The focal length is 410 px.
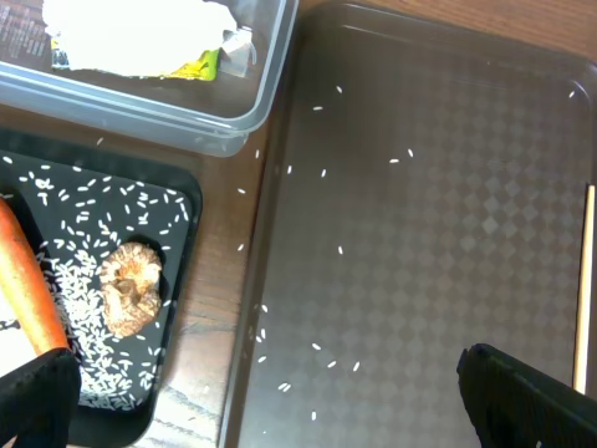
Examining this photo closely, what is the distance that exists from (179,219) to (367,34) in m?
0.22

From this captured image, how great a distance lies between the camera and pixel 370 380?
31.5 cm

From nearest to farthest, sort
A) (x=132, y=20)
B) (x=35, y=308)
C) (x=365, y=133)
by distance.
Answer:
(x=35, y=308) → (x=132, y=20) → (x=365, y=133)

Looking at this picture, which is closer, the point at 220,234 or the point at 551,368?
the point at 220,234

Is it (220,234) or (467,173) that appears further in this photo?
(467,173)

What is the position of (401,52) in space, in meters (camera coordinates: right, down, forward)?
(0.087, -0.146, 0.349)

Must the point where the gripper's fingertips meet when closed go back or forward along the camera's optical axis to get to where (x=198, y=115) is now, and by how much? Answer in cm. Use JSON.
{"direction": "forward", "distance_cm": 12.8}

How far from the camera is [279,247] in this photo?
1.026 ft

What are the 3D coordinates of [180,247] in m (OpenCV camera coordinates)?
(-0.088, 0.017, 0.298)

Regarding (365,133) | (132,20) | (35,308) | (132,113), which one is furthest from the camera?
(365,133)

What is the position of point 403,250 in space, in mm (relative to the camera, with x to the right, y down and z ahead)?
(84, 21, 331)

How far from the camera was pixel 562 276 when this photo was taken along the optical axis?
0.35 metres

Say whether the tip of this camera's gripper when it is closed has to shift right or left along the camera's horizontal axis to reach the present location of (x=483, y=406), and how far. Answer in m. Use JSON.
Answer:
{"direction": "right", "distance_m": 0.047}

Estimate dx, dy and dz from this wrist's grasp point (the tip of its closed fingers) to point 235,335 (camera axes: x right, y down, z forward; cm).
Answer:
(-4.0, 5.0, 20.7)

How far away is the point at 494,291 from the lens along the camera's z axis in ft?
1.12

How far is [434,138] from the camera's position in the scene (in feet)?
1.14

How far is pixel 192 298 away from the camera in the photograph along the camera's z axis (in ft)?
0.98

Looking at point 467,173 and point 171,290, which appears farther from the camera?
point 467,173

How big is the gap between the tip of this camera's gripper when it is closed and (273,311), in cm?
21.4

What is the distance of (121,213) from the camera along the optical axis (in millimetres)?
292

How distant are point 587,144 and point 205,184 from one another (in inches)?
13.19

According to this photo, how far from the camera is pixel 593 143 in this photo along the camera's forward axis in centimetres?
37.3

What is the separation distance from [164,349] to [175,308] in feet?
0.10

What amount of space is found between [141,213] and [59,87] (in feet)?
0.34

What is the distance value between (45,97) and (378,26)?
0.27 meters

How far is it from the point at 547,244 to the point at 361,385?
19.8 cm

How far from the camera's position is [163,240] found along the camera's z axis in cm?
29.6
